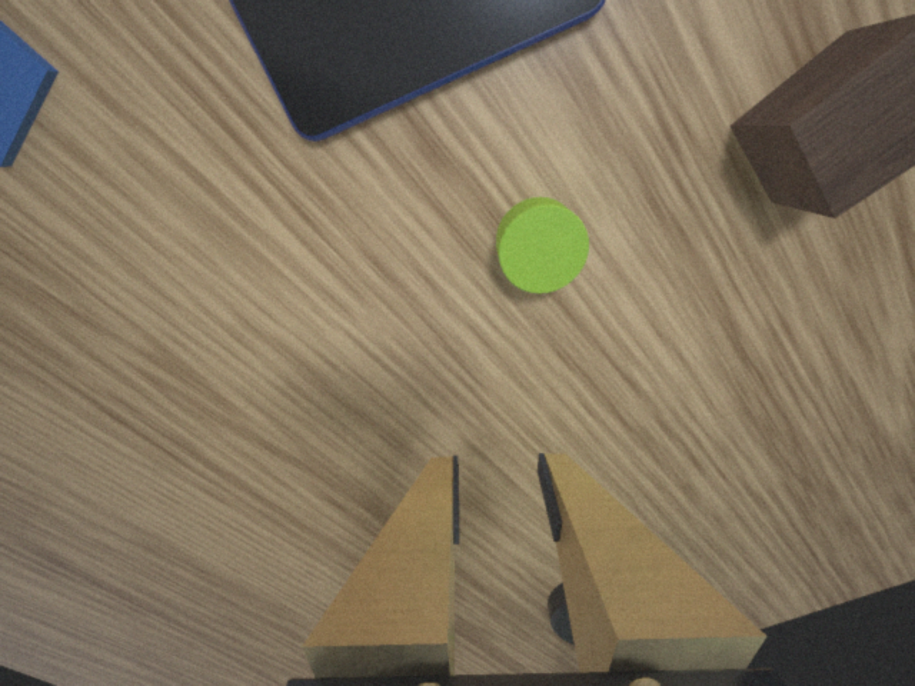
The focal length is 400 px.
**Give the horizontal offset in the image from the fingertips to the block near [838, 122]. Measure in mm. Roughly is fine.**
Estimate: 129 mm right.

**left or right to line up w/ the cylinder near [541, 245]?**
From what I can see, right.

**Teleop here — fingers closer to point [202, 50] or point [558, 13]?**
Closer one's point [558, 13].

